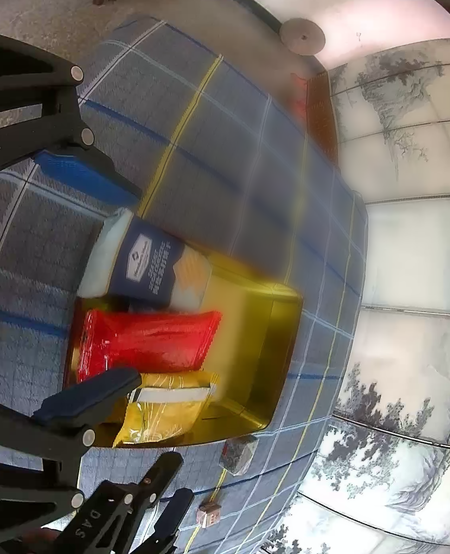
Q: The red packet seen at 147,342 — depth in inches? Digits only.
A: 6.1
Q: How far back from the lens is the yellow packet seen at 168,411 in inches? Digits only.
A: 6.7
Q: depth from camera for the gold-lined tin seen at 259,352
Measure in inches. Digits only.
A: 12.2
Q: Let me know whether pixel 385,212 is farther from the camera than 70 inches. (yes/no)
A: no
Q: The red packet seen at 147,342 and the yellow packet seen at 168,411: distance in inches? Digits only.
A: 2.6
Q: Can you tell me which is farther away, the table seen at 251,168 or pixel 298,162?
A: pixel 298,162
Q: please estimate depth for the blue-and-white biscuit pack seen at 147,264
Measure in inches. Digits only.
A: 6.3
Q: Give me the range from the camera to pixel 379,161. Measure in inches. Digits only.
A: 39.8
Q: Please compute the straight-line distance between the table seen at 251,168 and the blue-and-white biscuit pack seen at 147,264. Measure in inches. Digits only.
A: 8.4
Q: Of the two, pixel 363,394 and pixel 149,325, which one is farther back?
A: pixel 363,394
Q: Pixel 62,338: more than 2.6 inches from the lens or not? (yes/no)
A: yes
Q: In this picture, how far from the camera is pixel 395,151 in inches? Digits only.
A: 36.8
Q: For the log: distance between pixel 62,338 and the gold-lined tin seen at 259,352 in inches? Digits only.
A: 9.3
